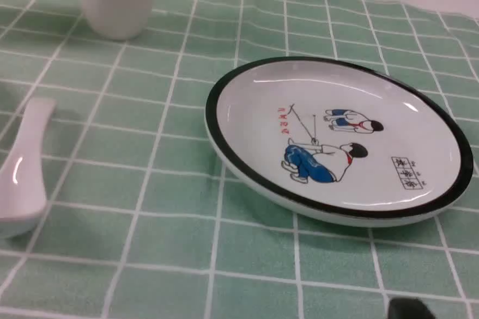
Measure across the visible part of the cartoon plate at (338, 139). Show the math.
True span ≈ 18.8 cm
Edges: (207, 99), (467, 185)
Apparent span = √((467 - 207)² + (185 - 99)²) = 274 px
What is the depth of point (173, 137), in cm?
35.1
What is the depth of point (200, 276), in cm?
26.9
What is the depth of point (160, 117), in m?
0.366
